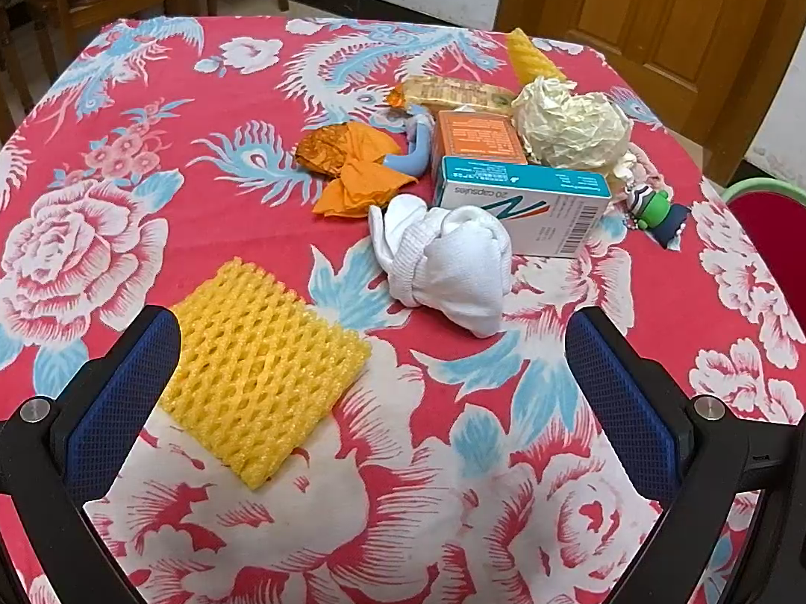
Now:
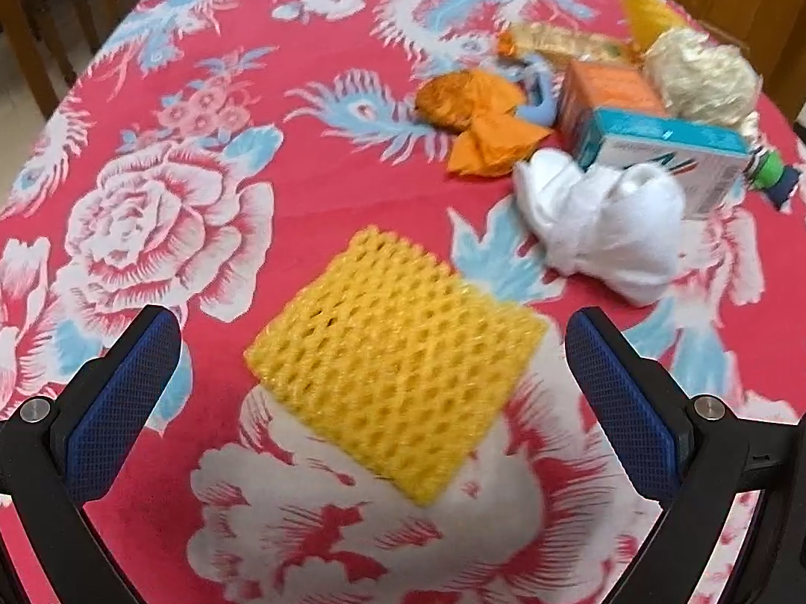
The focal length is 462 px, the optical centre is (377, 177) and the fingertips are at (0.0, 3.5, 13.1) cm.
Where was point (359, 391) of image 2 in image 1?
[205, 390]
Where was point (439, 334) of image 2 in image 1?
[277, 349]
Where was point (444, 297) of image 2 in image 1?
[286, 318]
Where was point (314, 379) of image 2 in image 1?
[172, 378]
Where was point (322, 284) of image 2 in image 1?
[187, 302]
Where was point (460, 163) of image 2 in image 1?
[325, 206]
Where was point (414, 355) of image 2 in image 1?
[254, 364]
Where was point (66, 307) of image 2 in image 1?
out of view
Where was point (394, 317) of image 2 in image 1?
[241, 332]
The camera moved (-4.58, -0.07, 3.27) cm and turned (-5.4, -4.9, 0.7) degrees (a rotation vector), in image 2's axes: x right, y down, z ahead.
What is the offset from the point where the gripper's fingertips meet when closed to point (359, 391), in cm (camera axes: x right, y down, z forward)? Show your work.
In image 1: (205, 390)
Lens distortion: too large to triangulate
Depth by eye ≈ 13.6 cm
Right of the camera ≈ -0.6 cm
Down from the camera ≈ 6.9 cm
Offset = (right, down, depth) - fingertips = (-0.6, 6.9, 13.6) - (0.0, 3.5, 13.1) = (-0.6, 3.4, 0.5) cm
Between the fingers? no
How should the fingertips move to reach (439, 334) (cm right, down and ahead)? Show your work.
In image 1: (277, 349)
Lens distortion: too large to triangulate
Depth by eye ≈ 15.4 cm
Right of the camera ≈ 2.2 cm
Down from the camera ≈ 5.5 cm
Offset = (right, down, depth) - fingertips = (2.2, 5.5, 15.4) - (0.0, 3.5, 13.1) = (2.2, 2.0, 2.3) cm
Between the fingers? no
